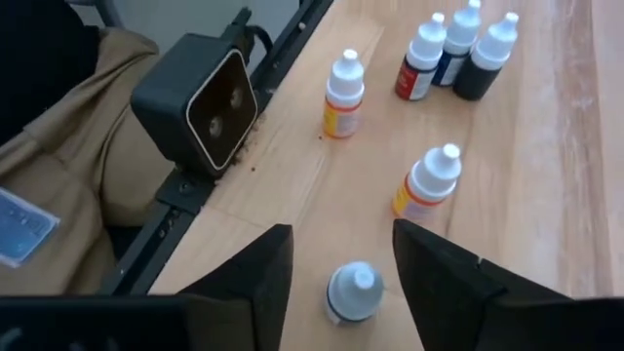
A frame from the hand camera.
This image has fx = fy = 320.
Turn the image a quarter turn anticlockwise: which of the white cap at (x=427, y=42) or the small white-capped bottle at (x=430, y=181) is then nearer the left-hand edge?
The white cap
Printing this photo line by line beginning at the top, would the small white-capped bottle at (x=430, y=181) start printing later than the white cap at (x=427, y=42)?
Yes
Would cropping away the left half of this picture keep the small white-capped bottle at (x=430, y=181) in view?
Yes
